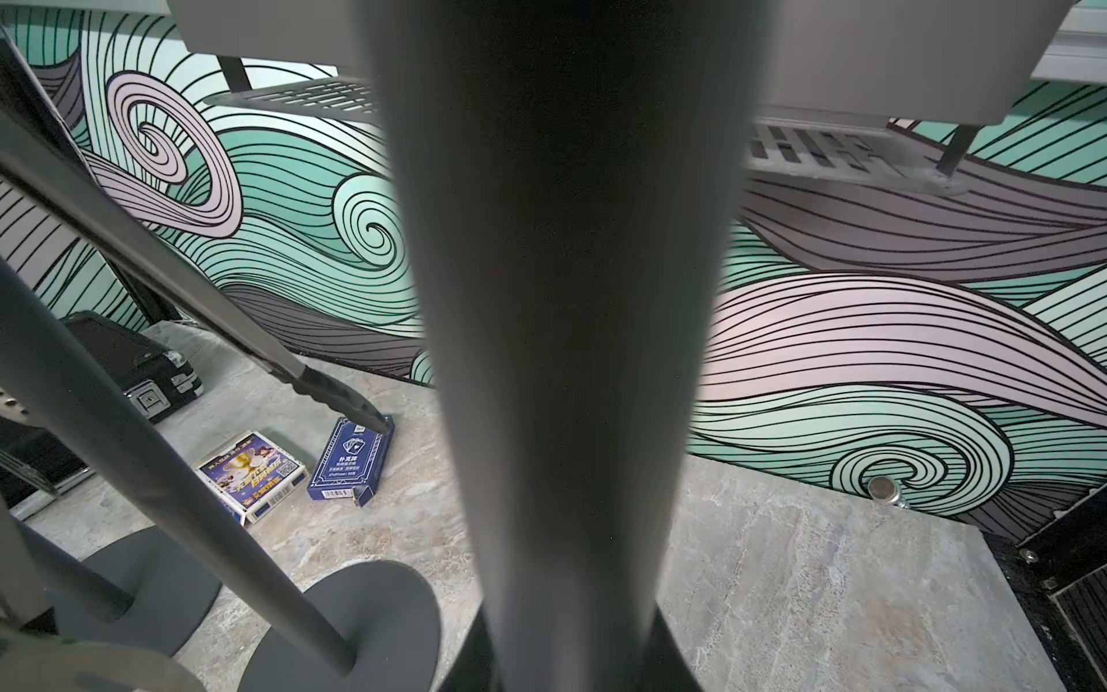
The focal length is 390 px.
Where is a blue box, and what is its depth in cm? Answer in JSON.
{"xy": [351, 462], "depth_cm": 41.5}
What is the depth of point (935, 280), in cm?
31.3
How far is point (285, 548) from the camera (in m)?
0.360
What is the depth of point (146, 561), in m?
0.341
